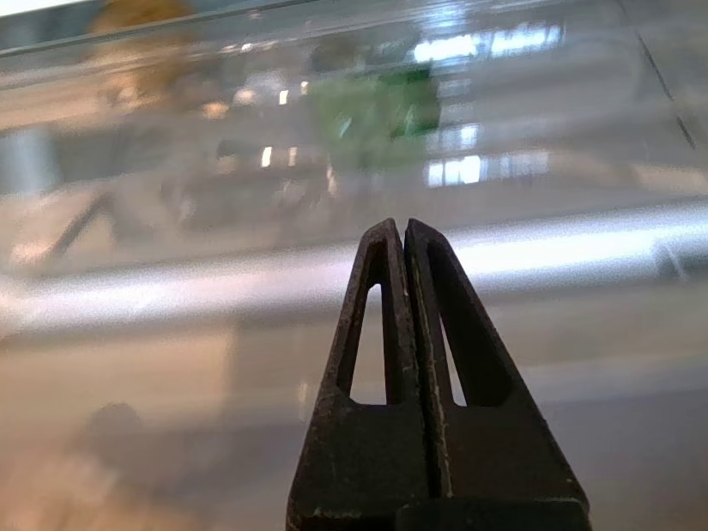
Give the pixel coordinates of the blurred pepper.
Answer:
[375,116]

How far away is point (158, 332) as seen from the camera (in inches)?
14.61

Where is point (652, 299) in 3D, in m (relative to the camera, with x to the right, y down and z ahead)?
(0.177, 0.020, 0.331)

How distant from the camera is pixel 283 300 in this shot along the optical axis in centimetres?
35.7

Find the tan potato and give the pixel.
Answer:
[143, 17]

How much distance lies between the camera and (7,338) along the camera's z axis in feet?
1.273

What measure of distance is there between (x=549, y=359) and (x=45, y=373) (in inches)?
12.59

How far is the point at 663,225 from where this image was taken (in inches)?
12.11

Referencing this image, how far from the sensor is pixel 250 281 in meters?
0.343

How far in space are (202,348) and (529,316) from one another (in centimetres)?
20.5

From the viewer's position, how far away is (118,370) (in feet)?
1.192

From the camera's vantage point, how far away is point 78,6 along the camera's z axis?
0.221 meters

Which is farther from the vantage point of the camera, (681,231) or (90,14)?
(681,231)

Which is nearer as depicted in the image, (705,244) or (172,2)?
(172,2)

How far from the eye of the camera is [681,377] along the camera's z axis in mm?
310

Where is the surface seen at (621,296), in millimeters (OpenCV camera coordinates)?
(160, 18, 335)

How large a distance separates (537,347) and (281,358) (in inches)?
6.04

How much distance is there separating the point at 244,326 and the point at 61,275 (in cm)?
11.6

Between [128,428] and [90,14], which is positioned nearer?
[90,14]
